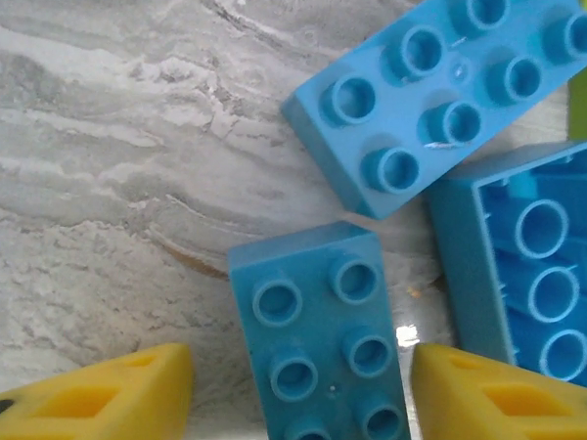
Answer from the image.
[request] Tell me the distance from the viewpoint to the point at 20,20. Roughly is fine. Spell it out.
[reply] eight centimetres
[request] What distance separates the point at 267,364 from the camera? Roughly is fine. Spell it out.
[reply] eight centimetres
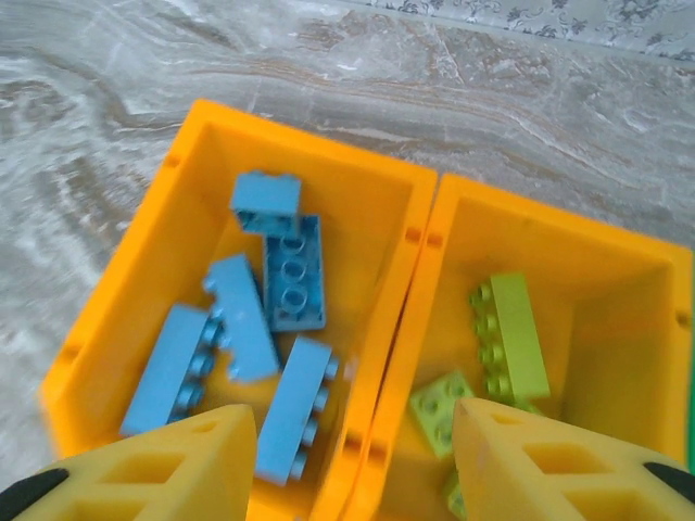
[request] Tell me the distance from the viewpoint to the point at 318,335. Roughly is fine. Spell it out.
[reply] twenty-four centimetres
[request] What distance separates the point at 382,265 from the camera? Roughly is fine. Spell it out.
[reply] twenty-three centimetres
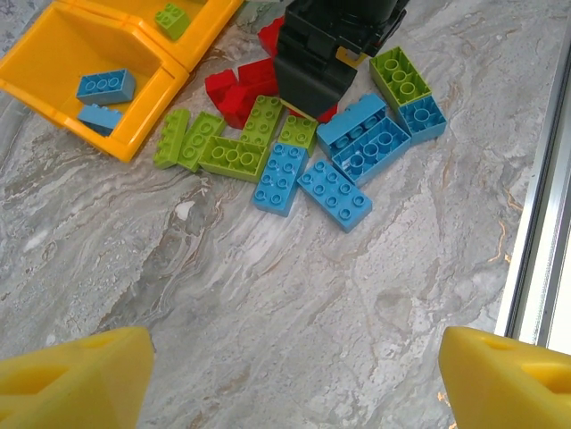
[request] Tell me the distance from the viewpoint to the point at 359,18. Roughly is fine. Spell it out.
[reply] twenty-three centimetres
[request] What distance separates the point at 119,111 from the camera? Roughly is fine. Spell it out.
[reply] thirty-eight centimetres
